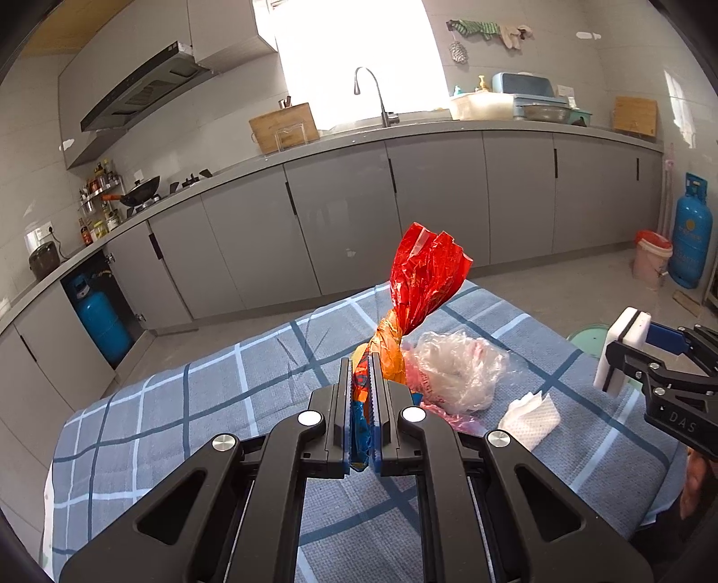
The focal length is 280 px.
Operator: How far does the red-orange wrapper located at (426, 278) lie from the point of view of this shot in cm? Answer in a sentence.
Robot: The red-orange wrapper located at (426, 278) sits 16.8 centimeters from the camera.
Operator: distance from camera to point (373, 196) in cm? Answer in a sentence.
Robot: Measured from the camera, point (373, 196) is 110.9 centimeters away.
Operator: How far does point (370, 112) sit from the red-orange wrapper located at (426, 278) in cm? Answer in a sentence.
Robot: From the red-orange wrapper located at (426, 278) to point (370, 112) it is 157.0 centimeters.
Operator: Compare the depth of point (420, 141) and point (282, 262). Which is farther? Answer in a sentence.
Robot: Given point (420, 141) and point (282, 262), the farther one from the lens is point (282, 262).
